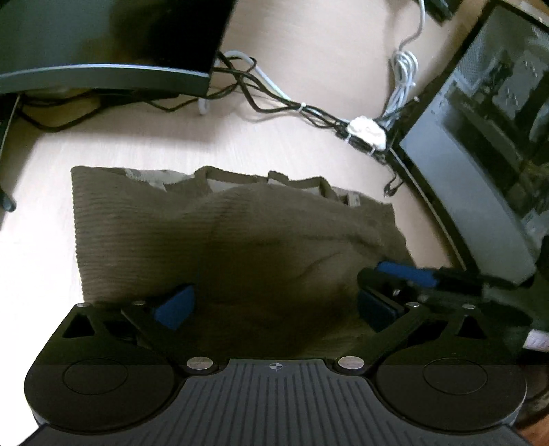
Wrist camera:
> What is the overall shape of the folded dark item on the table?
Roughly rectangular
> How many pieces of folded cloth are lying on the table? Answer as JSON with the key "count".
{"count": 1}
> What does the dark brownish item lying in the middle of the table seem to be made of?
Soft fabric
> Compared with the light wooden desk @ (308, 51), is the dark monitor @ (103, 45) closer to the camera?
Yes.
